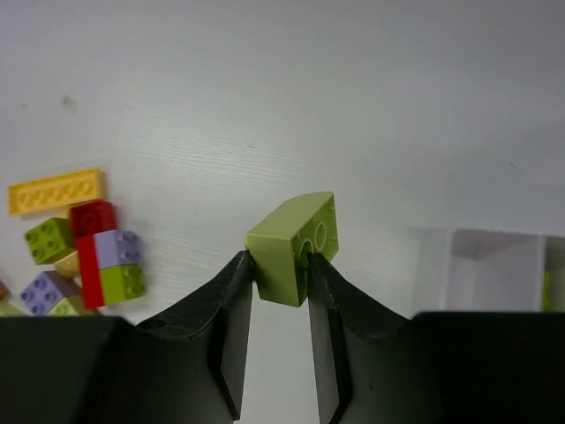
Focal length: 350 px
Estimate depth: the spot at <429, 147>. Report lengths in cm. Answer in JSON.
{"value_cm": 30.9}
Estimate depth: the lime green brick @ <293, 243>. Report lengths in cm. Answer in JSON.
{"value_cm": 13.5}
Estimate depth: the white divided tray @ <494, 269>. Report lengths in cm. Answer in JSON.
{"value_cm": 26.0}
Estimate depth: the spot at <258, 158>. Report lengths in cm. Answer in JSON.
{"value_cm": 32.7}
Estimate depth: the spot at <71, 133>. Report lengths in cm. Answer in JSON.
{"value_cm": 35.2}
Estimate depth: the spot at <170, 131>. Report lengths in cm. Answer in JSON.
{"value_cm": 34.0}
